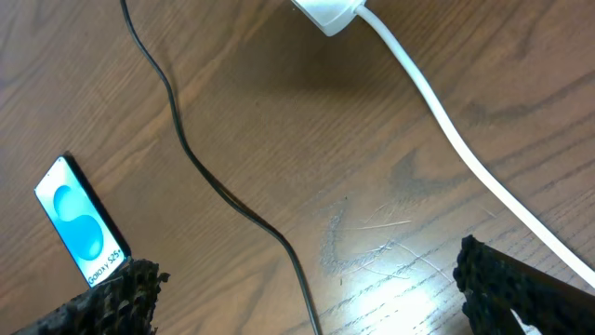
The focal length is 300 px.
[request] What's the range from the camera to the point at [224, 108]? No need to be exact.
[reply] About 30 centimetres
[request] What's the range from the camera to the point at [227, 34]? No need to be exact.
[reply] About 30 centimetres
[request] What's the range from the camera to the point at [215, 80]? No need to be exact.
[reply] About 30 centimetres
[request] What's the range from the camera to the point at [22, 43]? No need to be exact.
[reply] About 40 centimetres
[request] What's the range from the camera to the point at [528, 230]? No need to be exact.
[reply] About 22 centimetres
